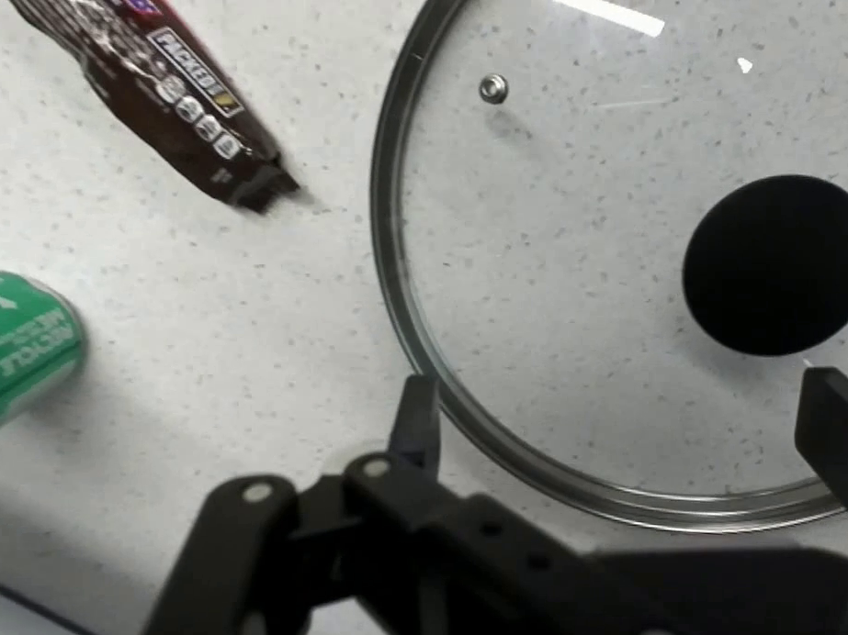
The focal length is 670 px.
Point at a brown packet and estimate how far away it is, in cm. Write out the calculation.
Location: (174, 110)
Opposite edges: (122, 123), (204, 46)
Size in pixels = sqrt((204 - 122)^2 + (123 - 46)^2) = 112 px
Physical size ≈ 4.0 cm
Distance = focal length * physical size / size in pixels = 670 * 4.0 / 112 = 23.9 cm
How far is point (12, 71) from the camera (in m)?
0.262
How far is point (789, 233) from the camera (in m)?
0.201
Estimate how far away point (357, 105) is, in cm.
25.9
